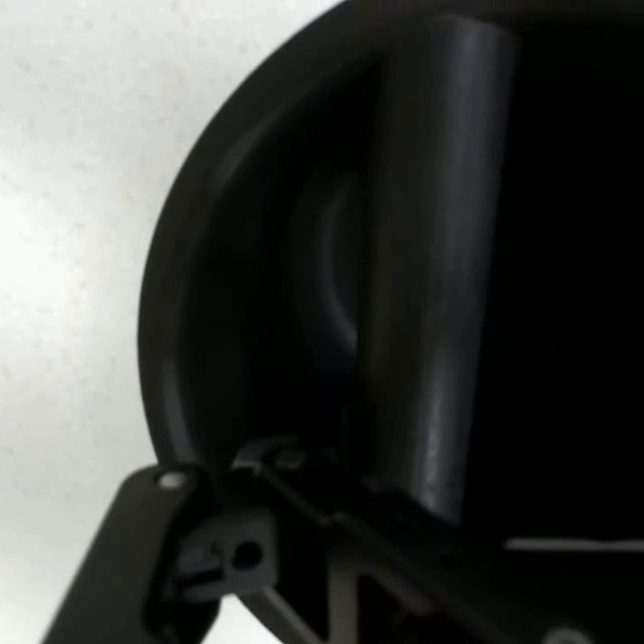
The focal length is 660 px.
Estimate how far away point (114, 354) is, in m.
0.294
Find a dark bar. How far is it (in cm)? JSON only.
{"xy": [450, 64], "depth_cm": 11.5}
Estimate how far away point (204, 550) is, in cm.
10.8
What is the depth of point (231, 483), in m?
0.115
